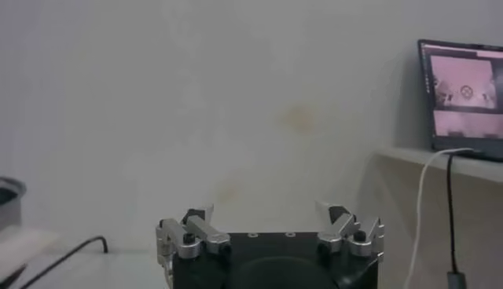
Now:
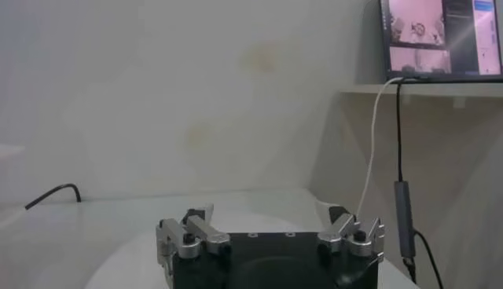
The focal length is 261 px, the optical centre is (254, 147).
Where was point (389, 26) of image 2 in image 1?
[432, 89]
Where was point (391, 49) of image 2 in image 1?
[436, 113]
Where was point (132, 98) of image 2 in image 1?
[167, 153]
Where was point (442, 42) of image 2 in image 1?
[493, 106]
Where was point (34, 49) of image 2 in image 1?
[85, 106]
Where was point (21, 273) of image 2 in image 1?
out of view
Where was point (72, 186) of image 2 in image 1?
[101, 238]
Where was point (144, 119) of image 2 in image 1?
[176, 174]
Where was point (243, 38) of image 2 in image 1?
[279, 98]
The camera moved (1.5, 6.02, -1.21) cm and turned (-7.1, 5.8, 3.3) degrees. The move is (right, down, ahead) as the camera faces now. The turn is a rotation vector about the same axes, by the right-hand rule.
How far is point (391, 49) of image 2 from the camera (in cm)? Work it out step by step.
Same point in image 1: (436, 113)
Lens distortion: small
Corrected for the turn = (436, 113) rotated by (7.1, -5.8, -3.3) degrees = (400, 73)
Parallax in y = 73 - 49 = 24 px
Pixels from centre = 73 - 147 = -74 px
Depth = (focal length × move down - pixels from centre × move ahead) / parallax = (261 × 6.02 - (-74) × (-1.21)) / 24 = (1571.22 - 89.54) / 24 = 1481.68 / 24 = 61.7 cm
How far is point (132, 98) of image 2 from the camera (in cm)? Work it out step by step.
Same point in image 1: (167, 153)
Lens distortion: small
Corrected for the turn = (167, 153) rotated by (7.1, -5.8, -3.3) degrees = (136, 126)
Parallax in y = 126 - 98 = 28 px
Pixels from centre = 126 - 147 = -21 px
Depth = (focal length × move down - pixels from centre × move ahead) / parallax = (261 × 6.02 - (-21) × (-1.21)) / 28 = (1571.22 - 25.41) / 28 = 1545.81 / 28 = 55.2 cm
